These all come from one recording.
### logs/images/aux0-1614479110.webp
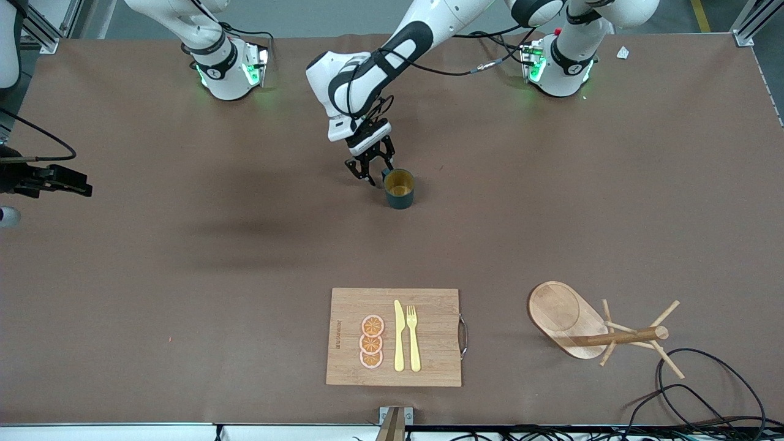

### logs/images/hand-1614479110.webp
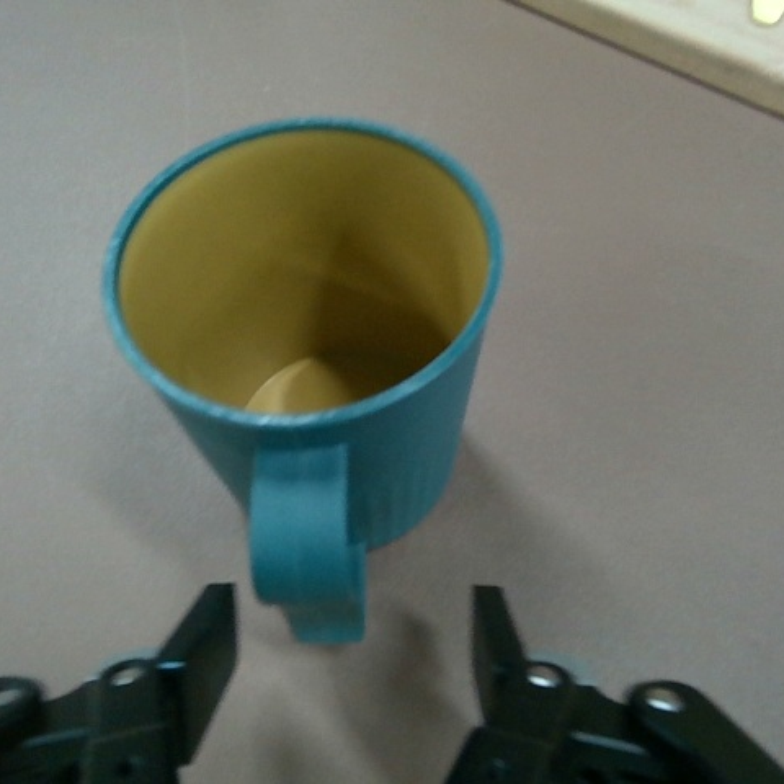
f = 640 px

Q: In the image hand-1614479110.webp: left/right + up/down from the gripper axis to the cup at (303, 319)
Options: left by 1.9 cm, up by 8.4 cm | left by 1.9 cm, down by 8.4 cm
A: left by 1.9 cm, up by 8.4 cm
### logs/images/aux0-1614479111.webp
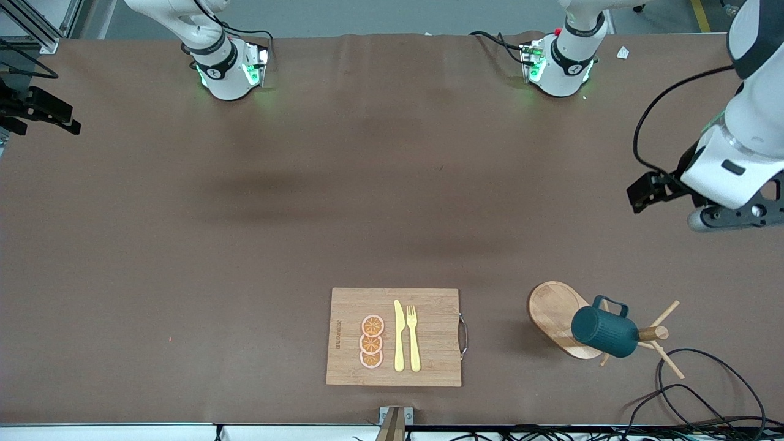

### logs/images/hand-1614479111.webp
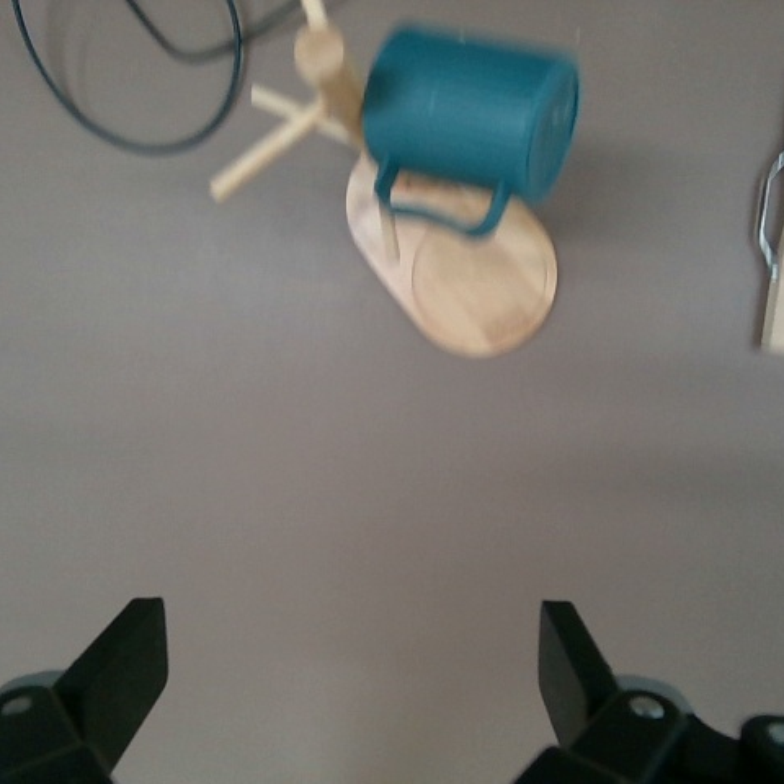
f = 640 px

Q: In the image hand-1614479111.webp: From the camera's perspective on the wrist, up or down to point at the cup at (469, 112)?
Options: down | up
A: up
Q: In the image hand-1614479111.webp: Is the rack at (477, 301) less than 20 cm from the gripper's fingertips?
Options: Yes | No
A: No
